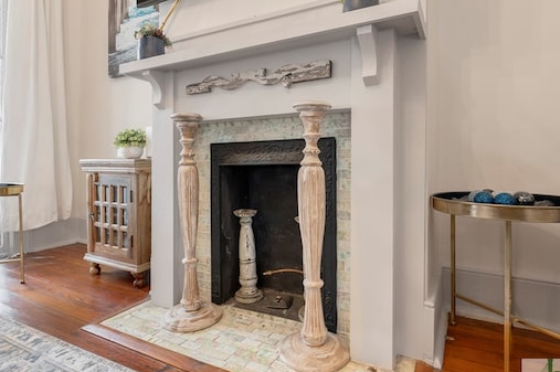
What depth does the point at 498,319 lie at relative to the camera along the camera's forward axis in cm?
166

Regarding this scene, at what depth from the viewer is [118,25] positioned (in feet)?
9.51

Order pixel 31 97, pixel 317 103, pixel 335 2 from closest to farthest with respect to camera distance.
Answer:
pixel 317 103
pixel 335 2
pixel 31 97

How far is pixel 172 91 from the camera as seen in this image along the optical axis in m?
1.79

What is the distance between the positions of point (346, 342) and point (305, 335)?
0.79 feet

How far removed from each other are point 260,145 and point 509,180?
127 cm

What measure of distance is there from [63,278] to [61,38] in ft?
7.26

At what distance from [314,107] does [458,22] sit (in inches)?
43.2

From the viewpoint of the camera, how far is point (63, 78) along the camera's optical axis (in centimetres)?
305

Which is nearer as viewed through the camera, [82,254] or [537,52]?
[537,52]

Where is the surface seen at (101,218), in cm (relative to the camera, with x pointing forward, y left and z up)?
(234, 127, -22)

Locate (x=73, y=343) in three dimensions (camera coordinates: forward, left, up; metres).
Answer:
(1.50, 0.92, -0.70)

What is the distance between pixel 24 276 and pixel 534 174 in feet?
10.5

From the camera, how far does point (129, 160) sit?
2.16m

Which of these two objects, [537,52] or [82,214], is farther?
[82,214]

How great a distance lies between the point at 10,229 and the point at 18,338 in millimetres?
1663

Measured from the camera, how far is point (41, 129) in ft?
9.36

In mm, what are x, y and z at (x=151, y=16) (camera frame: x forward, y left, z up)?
(2713, 1092, 1455)

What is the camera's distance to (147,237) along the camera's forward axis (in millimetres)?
2223

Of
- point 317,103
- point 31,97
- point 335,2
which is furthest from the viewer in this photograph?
point 31,97

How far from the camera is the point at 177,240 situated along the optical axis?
184 centimetres

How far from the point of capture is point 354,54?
51.9 inches

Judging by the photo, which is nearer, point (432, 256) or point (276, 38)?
point (276, 38)
